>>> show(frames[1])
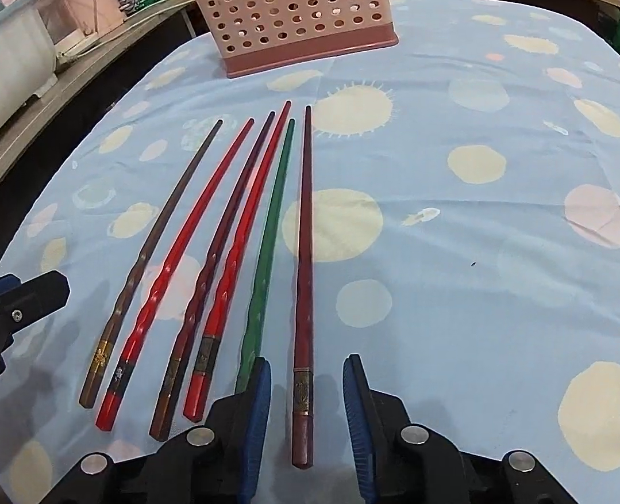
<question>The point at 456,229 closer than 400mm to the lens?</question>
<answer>yes</answer>
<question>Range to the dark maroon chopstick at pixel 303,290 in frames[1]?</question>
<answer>165mm</answer>
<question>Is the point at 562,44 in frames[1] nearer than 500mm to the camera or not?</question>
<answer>yes</answer>
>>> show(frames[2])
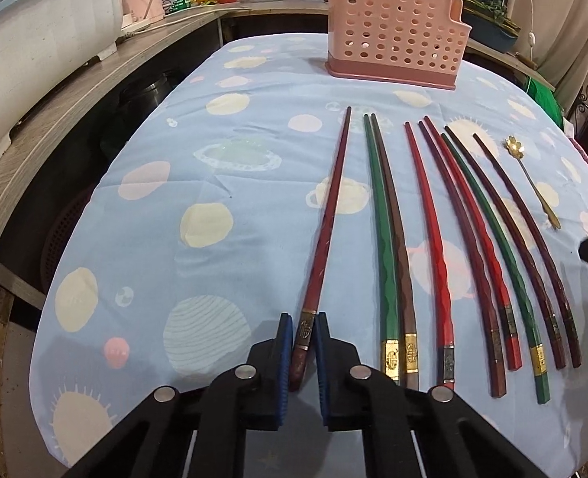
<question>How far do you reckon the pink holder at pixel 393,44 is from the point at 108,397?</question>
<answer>415mm</answer>
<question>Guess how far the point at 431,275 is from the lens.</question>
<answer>139mm</answer>
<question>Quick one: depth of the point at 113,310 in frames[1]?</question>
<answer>188mm</answer>
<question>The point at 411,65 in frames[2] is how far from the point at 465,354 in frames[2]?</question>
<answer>327mm</answer>
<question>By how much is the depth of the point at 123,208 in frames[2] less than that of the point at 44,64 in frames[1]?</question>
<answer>222mm</answer>
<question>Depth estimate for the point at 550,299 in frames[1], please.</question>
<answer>131mm</answer>
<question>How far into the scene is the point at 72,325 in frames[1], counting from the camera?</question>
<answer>193mm</answer>
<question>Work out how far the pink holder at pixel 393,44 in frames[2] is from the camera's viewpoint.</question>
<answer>241mm</answer>
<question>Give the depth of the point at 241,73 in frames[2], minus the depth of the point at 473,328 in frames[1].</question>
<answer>162mm</answer>
